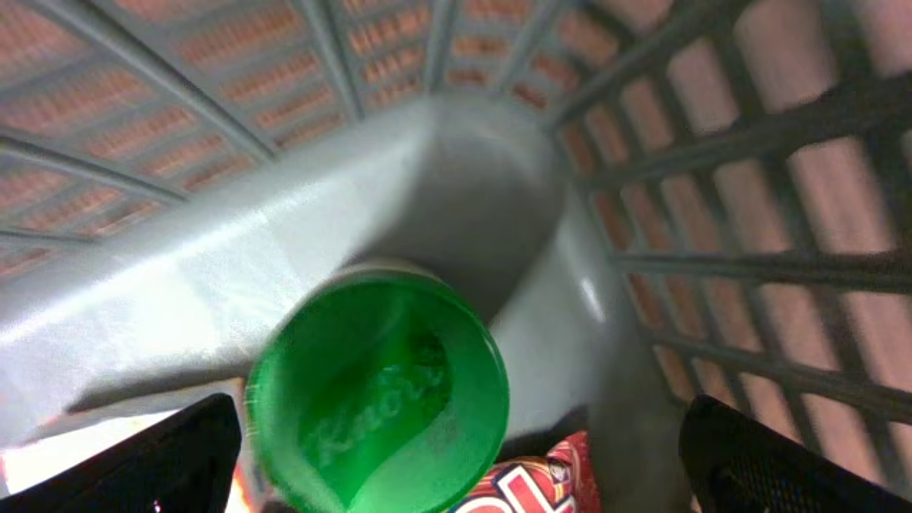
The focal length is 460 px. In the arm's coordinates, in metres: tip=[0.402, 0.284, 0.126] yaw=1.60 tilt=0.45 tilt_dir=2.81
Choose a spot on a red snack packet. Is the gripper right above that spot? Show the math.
Red snack packet: at (530, 485)
Spot straight below the gripper: (441, 387)
Error right in the picture ≈ 0.047 m
Error up in the picture ≈ -0.066 m
Picture right, in the arm's axes = (cos(yaw), sin(yaw)) = (cos(1.60), sin(1.60)) = (-0.029, 1.000)
Picture up, in the arm's axes = (-sin(yaw), cos(yaw)) = (-1.000, -0.029)
Move = error right · picture right + error up · picture up = 0.047 · (-0.029, 1.000) + (-0.066) · (-1.000, -0.029) = (0.065, 0.049) m
Goal = tip + move = (0.402, 0.284) + (0.065, 0.049) = (0.467, 0.333) m
Distance to move = √(0.065² + 0.049²) = 0.081 m
Lined up (within 0.02 m)? 0.081 ≥ 0.02, so no
